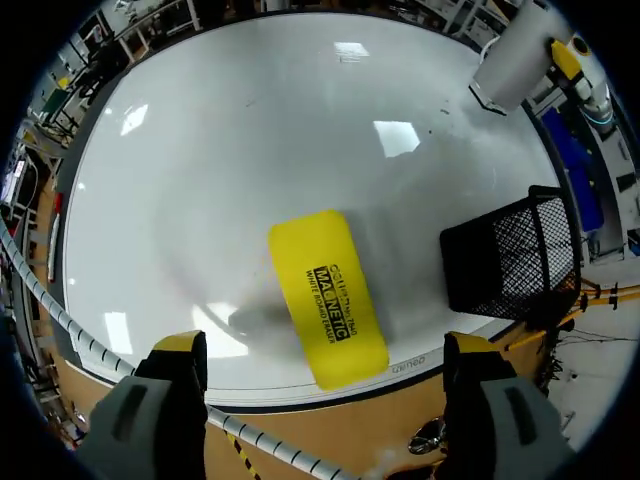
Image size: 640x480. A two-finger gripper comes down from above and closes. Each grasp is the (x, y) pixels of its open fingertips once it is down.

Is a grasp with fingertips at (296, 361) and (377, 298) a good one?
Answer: Yes

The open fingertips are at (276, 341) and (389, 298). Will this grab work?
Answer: Yes

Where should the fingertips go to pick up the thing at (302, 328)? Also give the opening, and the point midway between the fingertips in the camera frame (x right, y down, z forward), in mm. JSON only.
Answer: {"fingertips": [[277, 316], [376, 284]], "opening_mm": 71, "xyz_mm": [2, 38, 139]}

